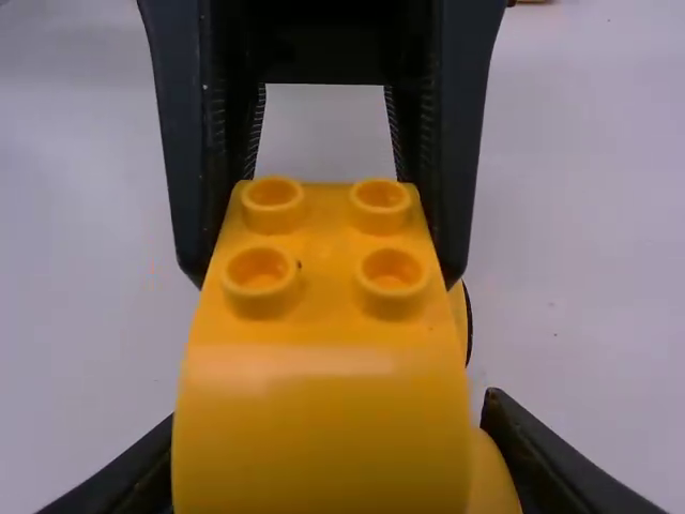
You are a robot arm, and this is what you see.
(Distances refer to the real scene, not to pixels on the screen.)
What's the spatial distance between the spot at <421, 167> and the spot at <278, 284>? 32 mm
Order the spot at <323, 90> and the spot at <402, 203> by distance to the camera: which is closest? the spot at <402, 203>
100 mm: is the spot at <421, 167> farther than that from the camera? no
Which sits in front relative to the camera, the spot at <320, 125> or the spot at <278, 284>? the spot at <278, 284>
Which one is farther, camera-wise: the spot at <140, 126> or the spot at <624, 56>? the spot at <624, 56>
